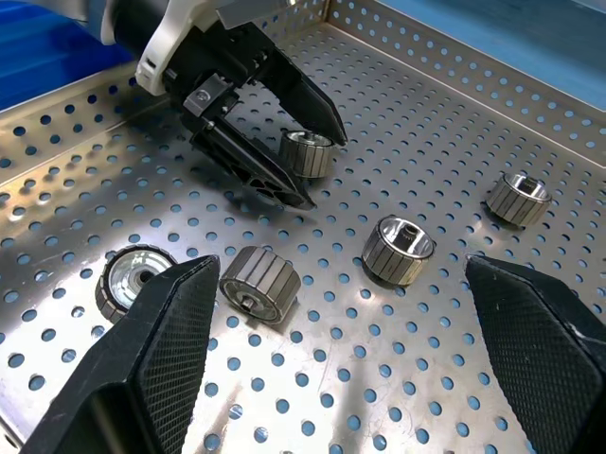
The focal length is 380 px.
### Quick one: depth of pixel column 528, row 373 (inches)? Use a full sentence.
The distance between the lens and pixel column 528, row 373 is 2.9 inches.

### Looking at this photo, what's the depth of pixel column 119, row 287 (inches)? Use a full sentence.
The depth of pixel column 119, row 287 is 6.5 inches.

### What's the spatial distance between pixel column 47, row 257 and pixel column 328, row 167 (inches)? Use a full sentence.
The direct distance between pixel column 47, row 257 and pixel column 328, row 167 works out to 6.7 inches.

